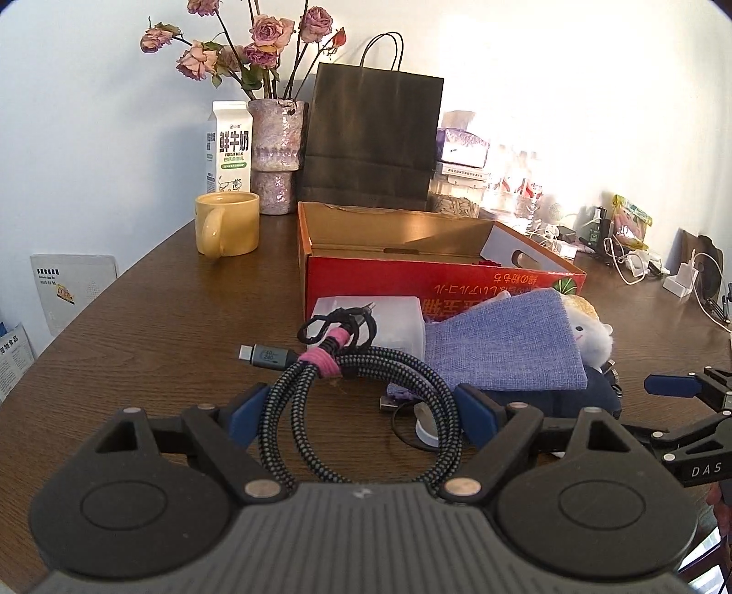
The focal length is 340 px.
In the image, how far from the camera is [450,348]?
0.263m

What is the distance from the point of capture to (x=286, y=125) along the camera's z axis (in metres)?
0.583

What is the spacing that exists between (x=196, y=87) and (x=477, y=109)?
2.198ft

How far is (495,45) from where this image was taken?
60.2cm

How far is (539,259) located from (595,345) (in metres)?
0.223

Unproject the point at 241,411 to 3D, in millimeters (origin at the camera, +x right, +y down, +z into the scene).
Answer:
(-44, 39, 114)

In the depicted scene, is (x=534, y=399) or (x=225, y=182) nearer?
(x=534, y=399)

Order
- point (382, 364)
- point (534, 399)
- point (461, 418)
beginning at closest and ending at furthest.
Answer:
point (461, 418)
point (382, 364)
point (534, 399)

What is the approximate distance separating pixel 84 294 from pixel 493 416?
1.168 meters

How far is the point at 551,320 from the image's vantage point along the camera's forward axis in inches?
9.26

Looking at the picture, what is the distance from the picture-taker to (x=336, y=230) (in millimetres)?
497

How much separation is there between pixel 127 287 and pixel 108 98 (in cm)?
69.4

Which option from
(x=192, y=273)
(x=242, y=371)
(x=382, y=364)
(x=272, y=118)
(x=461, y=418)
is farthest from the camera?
(x=272, y=118)

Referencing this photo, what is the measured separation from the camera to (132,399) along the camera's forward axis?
0.200m

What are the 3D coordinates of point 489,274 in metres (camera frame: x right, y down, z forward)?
(0.122, -0.030, 0.315)

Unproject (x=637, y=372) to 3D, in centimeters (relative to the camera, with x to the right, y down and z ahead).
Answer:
(32.4, 8.0, 30.0)

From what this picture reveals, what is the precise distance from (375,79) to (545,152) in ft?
1.592

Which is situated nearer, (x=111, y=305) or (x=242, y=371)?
(x=242, y=371)

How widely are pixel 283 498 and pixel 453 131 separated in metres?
0.677

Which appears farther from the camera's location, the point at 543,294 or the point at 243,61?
the point at 243,61

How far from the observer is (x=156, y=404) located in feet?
0.664

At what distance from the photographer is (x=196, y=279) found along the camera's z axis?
0.378 m

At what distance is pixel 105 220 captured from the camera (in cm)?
73.1
